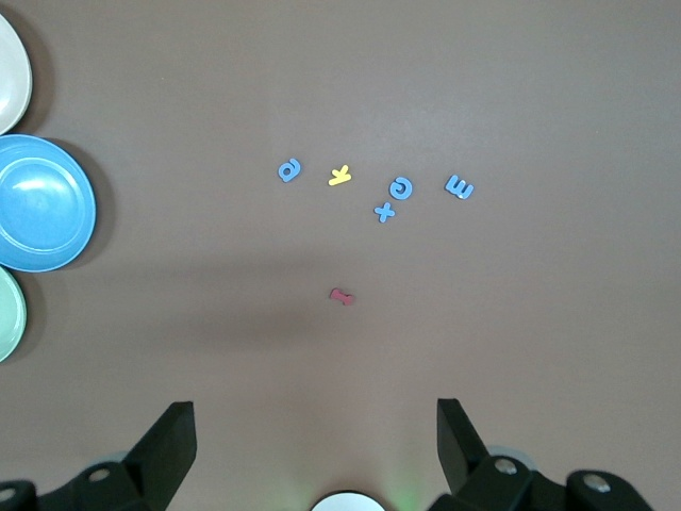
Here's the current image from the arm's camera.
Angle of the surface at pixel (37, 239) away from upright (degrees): 88
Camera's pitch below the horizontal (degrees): 80
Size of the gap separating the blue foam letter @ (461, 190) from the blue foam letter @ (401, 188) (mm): 50
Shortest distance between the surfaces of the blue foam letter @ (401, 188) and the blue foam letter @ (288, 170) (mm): 134
